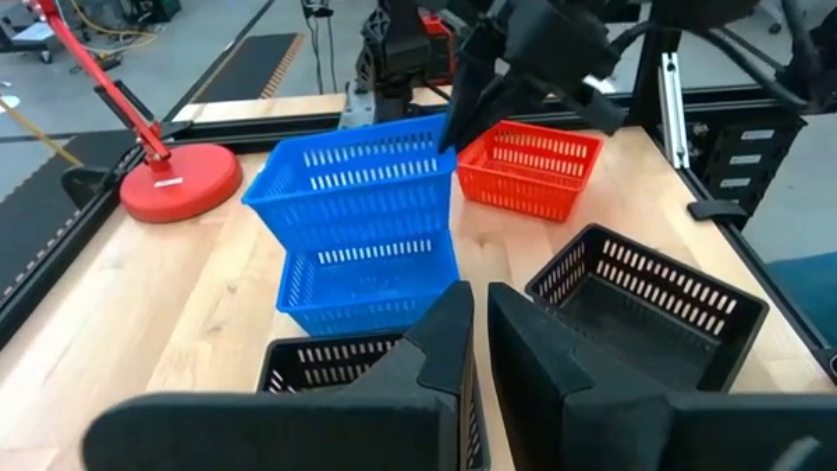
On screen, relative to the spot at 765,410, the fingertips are higher.
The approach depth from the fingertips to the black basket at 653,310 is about 262 millimeters.
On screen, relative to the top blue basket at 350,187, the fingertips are lower.
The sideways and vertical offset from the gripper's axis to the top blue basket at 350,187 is 74 millimeters left and 26 millimeters down.
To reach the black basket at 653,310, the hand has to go right.
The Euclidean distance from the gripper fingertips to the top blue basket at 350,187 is 226 millimeters.
